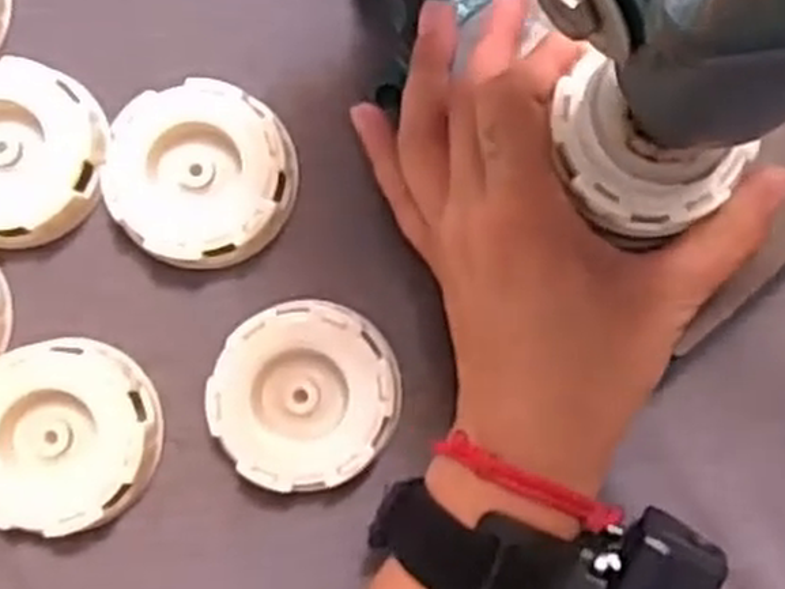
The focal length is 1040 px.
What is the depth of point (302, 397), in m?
0.340
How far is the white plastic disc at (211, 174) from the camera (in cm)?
35.9
